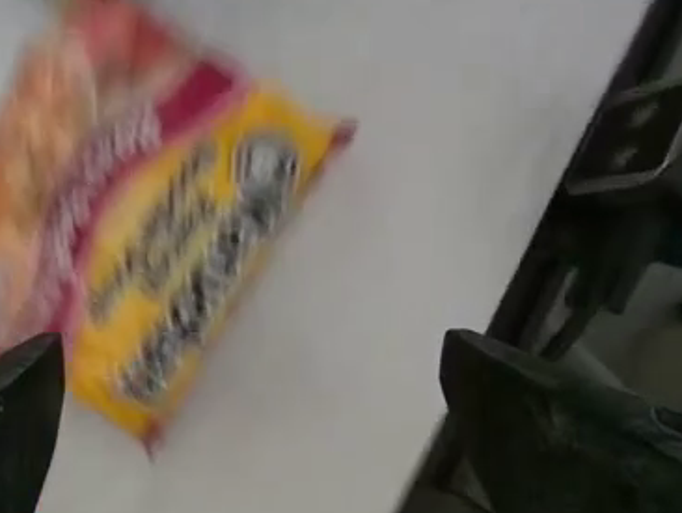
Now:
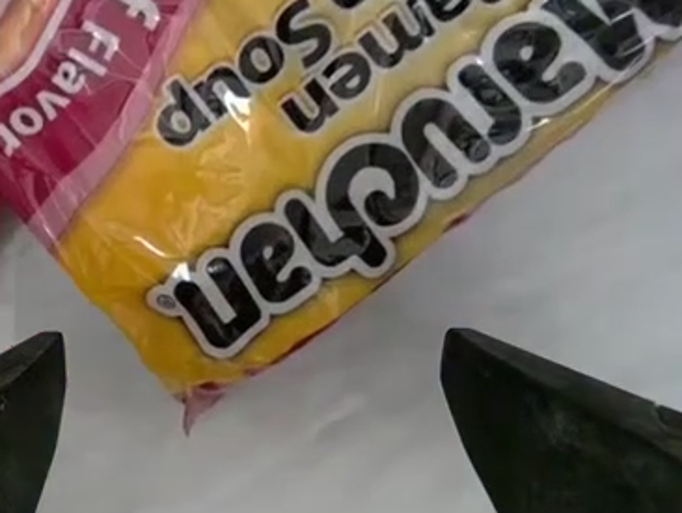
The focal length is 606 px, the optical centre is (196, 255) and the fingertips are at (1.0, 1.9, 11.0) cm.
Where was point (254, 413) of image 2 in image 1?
[187, 439]
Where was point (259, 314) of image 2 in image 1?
[160, 384]
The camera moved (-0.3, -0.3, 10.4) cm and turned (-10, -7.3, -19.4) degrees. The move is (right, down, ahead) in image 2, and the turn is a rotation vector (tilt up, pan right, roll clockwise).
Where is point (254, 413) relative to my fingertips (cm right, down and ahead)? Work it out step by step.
Same point in image 1: (187, 439)
Lens distortion: small
Corrected for the turn = (187, 439) rotated by (10, 7.3, 19.4) degrees = (221, 330)
Disparity in y = 330 - 413 = -83 px
Pixels from centre = 330 - 255 = 75 px
Depth = (focal length * move down - pixels from centre * move ahead) / disparity = (606 * (-0.3) - 75 * 10.4) / (-83) = (-181.8 - 780) / (-83) = -961.8 / (-83) = 11.6 cm
Right of the camera = (x - centre x) * depth / focal length = (254 - 196) * 11.6 / 606 = 1.1 cm
Down from the camera = (y - centre y) * depth / focal length = (413 - 255) * 11.6 / 606 = 3.0 cm
Offset = (right, down, depth) - fingertips = (1.1, 3.0, 11.6) - (1.0, 1.9, 11.0) = (0.1, 1.1, 0.6) cm
Would the fingertips close on that exact spot? maybe
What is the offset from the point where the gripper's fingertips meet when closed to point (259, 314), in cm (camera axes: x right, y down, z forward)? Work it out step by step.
Same point in image 1: (160, 384)
Lens distortion: small
Corrected for the turn = (160, 384) rotated by (10, 7.3, 19.4) degrees = (214, 272)
Disparity in x = 214 - 259 = -45 px
Pixels from centre = 214 - 196 = 18 px
Depth = (focal length * move right - pixels from centre * move ahead) / disparity = (606 * (-0.3) - 18 * 10.4) / (-45) = (-181.8 - 187.2) / (-45) = -369 / (-45) = 8.2 cm
Right of the camera = (x - centre x) * depth / focal length = (259 - 196) * 8.2 / 606 = 0.9 cm
Down from the camera = (y - centre y) * depth / focal length = (314 - 255) * 8.2 / 606 = 0.8 cm
Offset = (right, down, depth) - fingertips = (0.9, 0.8, 8.2) - (1.0, 1.9, 11.0) = (-0.1, -1.1, -2.8) cm
Would the fingertips close on that exact spot? no
